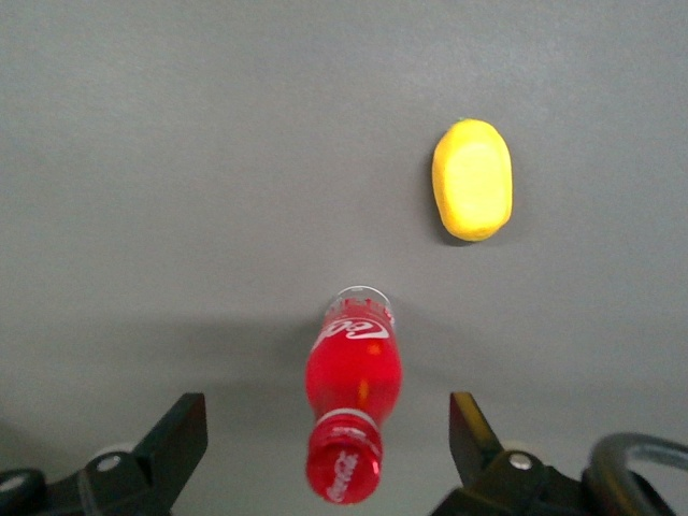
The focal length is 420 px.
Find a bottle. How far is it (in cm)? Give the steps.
Pixel: (355, 364)
Edge pixels: (307, 395), (398, 395)
Apparent size = 398 - 307 = 91 px
True size ≈ 4.3 cm
Distance = focal length × true size / apparent size = 420 × 4.3 / 91 = 19.8 cm
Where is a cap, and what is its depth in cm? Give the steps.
Pixel: (345, 445)
Edge pixels: (307, 457), (381, 457)
Apparent size = 381 - 307 = 74 px
True size ≈ 2.6 cm
Distance = focal length × true size / apparent size = 420 × 2.6 / 74 = 14.8 cm
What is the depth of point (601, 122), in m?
0.30
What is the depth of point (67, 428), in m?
0.35
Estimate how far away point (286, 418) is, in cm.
34.3
